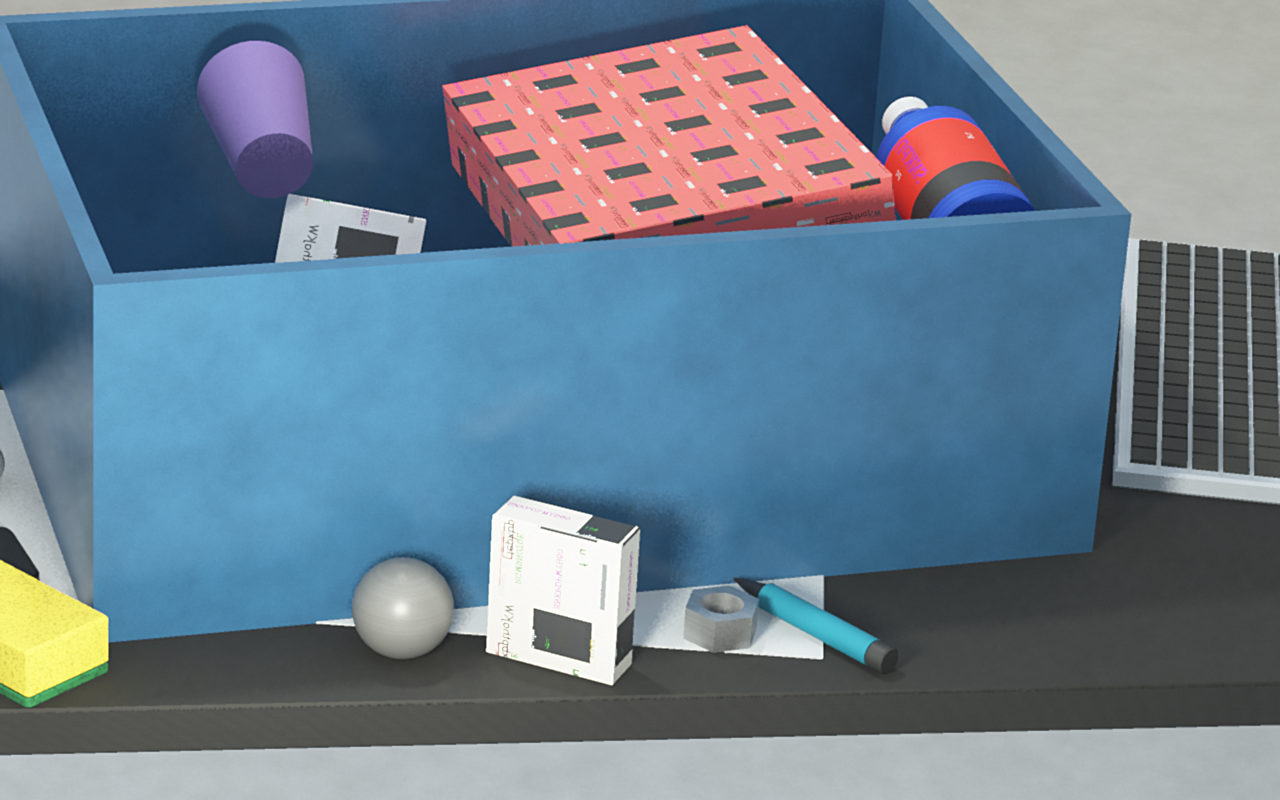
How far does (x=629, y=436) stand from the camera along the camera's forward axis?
2.426m

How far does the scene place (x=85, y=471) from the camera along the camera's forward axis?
2366 mm

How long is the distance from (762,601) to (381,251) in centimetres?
34.3

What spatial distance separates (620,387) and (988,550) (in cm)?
26.6

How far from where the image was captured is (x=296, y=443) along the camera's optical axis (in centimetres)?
236.7

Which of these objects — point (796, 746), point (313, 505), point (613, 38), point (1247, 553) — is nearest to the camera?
point (313, 505)

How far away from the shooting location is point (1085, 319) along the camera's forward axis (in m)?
2.479

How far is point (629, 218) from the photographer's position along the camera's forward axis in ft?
8.039

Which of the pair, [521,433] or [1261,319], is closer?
[521,433]

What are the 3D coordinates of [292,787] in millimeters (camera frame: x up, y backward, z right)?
(-336, -3711, -301)

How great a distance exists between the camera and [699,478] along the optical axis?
96.52 inches

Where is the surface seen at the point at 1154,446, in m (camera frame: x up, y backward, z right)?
(-0.029, -2.646, 0.318)

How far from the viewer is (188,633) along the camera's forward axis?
2401 millimetres

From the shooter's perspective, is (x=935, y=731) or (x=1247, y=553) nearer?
(x=935, y=731)

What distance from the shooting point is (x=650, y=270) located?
2.383m

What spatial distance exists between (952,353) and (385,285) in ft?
1.129

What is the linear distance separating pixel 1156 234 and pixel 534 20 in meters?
2.271
